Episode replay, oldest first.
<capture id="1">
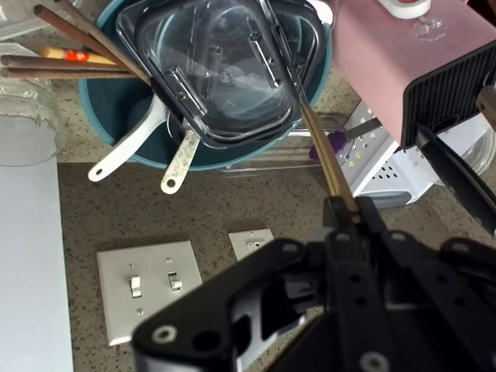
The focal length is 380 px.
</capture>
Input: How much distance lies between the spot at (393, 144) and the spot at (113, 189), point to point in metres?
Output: 0.419
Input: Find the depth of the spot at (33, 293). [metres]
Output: 0.394
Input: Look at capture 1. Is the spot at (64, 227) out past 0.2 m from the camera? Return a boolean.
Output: true
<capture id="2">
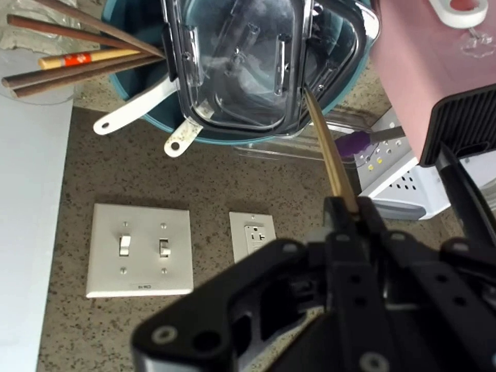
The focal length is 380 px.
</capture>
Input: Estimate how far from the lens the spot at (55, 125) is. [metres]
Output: 0.446
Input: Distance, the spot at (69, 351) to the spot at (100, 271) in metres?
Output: 0.083
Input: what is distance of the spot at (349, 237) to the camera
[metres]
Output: 0.126
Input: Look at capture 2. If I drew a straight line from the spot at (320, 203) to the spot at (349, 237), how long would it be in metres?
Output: 0.523
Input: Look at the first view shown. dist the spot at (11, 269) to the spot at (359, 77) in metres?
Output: 0.399
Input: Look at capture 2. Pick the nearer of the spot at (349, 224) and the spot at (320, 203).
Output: spot at (349, 224)
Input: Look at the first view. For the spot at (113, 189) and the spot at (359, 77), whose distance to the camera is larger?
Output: spot at (113, 189)
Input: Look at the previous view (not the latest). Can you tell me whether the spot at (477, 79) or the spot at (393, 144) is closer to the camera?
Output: spot at (477, 79)
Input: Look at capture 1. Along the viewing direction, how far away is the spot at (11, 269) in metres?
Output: 0.397
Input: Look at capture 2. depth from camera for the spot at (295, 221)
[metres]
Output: 0.596
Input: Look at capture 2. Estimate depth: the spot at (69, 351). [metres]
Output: 0.392
